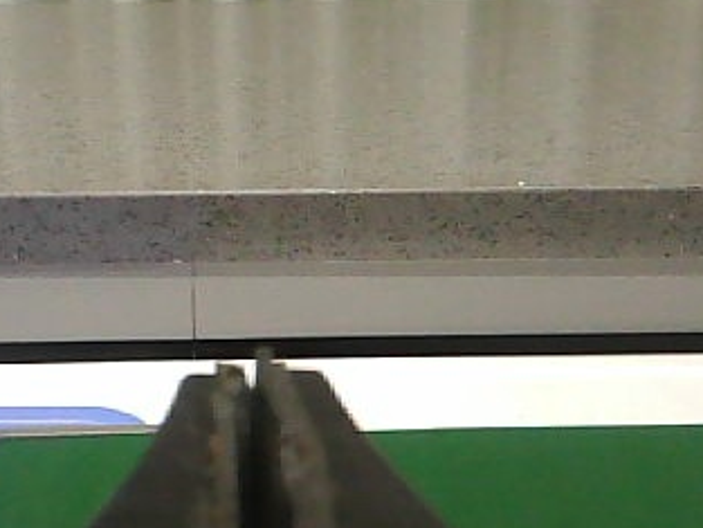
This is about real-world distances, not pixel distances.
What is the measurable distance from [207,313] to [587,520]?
0.913 feet

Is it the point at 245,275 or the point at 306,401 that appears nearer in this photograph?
the point at 306,401

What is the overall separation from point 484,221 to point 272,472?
1.574 ft

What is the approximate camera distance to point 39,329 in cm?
58.0

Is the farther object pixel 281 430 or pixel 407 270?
pixel 407 270

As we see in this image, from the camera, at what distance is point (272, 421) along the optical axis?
0.343 feet

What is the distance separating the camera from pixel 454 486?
36.9 cm

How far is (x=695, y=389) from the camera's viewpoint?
565 mm

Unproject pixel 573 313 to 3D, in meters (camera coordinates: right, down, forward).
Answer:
(0.117, 0.026, 0.602)

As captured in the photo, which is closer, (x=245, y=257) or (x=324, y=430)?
(x=324, y=430)

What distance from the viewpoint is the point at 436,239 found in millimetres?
575

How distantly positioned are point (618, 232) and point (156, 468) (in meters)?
0.51

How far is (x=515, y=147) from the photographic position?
629 mm

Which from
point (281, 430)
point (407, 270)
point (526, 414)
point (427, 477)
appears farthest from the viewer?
point (407, 270)

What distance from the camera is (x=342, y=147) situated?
0.63m

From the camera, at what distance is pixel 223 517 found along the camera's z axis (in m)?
0.09

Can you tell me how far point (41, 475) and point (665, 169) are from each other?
376 millimetres

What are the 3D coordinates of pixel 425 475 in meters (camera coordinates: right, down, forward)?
(0.024, 0.069, 0.374)

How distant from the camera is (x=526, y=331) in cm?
60.5

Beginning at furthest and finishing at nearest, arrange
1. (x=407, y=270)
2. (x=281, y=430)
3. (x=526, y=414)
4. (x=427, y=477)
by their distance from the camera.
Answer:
(x=407, y=270), (x=526, y=414), (x=427, y=477), (x=281, y=430)

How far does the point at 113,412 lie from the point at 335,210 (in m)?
0.16

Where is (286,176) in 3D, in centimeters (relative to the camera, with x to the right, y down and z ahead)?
(-3.4, -4.6, 57.9)

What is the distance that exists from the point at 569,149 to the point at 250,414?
537 mm
